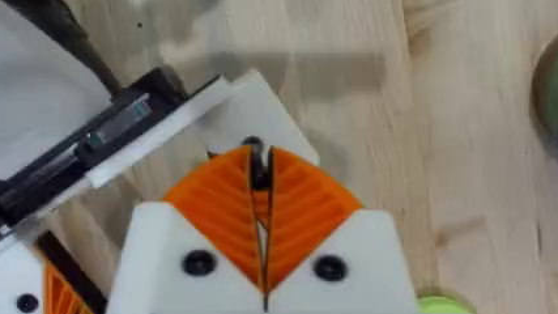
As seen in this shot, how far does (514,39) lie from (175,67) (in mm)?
276

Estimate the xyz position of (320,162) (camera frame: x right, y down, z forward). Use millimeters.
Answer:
(35, 5, 406)

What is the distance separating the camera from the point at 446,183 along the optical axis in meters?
0.415

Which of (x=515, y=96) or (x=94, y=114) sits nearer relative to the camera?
(x=94, y=114)

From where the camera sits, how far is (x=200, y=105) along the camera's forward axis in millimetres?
199

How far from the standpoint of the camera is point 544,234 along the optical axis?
43.0cm

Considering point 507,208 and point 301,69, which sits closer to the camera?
point 301,69

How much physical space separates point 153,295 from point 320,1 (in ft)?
1.020

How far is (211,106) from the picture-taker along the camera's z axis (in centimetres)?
20.1

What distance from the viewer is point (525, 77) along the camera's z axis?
40.4 cm

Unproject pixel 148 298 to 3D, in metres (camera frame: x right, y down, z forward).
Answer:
(-0.033, 0.036, 0.121)

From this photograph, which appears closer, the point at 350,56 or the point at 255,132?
the point at 255,132

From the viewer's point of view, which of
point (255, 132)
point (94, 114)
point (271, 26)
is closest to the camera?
point (94, 114)

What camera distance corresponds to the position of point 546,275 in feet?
1.435

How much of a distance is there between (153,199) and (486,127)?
286mm

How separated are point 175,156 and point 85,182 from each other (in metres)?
0.184

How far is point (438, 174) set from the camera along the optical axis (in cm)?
41.3

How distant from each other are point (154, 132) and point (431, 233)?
29.9 centimetres

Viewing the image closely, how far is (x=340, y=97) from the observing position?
396 millimetres

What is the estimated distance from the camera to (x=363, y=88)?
1.298 ft

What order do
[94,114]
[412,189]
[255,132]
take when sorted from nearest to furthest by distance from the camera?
[94,114]
[255,132]
[412,189]

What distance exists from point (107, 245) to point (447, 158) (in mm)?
298

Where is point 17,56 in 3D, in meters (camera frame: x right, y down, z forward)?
(-0.087, -0.033, 0.154)
